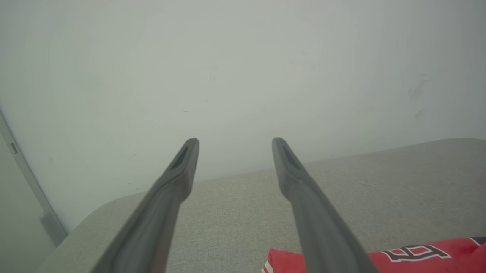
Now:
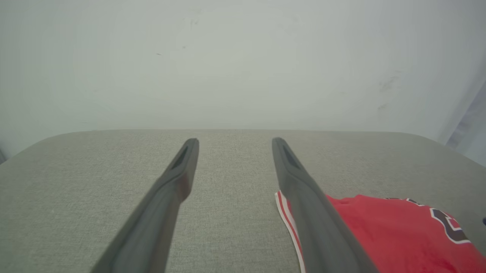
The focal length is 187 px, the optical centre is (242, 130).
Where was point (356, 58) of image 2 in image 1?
[376, 72]
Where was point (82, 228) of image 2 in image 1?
out of view
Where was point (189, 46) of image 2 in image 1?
[211, 99]
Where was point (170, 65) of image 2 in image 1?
[197, 119]
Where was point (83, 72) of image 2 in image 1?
[123, 140]
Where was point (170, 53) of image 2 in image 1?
[195, 109]
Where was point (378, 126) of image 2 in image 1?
[420, 133]
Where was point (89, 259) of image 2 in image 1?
out of view
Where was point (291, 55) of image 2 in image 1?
[308, 85]
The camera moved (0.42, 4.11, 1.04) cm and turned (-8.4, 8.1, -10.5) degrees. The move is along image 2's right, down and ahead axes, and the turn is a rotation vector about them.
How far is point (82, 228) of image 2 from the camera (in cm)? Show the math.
In image 1: out of view, so can't triangulate
Depth by eye ≈ 21.3 cm
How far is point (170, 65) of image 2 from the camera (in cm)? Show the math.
In image 1: (197, 119)
Lens distortion: small
Corrected for the turn = (197, 119) rotated by (8.4, -8.1, 10.5) degrees = (172, 79)
Shift in y = 79 - 65 = 14 px
Pixels from centre = 79 - 130 = -51 px
Depth = (focal length * move down - pixels from centre * move ahead) / shift = (187 * 4.11 - (-51) * 1.04) / 14 = (768.57 - (-53.04)) / 14 = 821.61 / 14 = 58.7 cm
